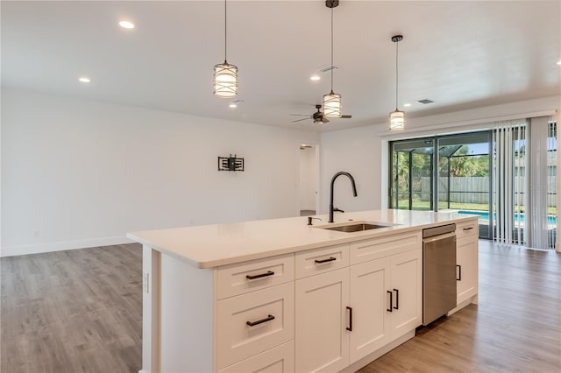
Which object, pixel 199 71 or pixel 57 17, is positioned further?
pixel 199 71

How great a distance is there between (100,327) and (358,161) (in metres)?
7.29

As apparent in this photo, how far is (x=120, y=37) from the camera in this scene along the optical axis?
10.7 ft

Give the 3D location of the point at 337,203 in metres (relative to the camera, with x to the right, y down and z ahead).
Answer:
(1.69, 0.50, 9.35)

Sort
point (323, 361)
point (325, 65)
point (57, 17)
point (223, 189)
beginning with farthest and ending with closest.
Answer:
point (223, 189) → point (325, 65) → point (57, 17) → point (323, 361)

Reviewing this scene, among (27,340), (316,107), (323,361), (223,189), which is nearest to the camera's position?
(323,361)

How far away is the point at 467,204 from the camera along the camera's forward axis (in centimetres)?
707

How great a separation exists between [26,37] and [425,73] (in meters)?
4.72

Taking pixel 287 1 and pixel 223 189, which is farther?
pixel 223 189

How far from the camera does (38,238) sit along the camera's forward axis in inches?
213

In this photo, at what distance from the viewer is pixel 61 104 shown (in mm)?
5582

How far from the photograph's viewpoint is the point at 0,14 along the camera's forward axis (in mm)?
2852

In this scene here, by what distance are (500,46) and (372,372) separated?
3.61 m

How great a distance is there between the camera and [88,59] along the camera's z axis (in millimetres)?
3842

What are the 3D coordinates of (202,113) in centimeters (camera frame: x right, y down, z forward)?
(-172, -160, 694)

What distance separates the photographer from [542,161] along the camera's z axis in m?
5.63

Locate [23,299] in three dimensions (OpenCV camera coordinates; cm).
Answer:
(-263, 116, 324)

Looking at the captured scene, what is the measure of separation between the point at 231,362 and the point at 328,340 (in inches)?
25.0

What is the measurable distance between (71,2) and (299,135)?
685cm

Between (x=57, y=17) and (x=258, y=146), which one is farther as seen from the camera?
(x=258, y=146)

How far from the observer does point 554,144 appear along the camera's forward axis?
5.57 metres

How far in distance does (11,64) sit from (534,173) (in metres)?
8.28

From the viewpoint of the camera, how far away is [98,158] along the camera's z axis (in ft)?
19.4
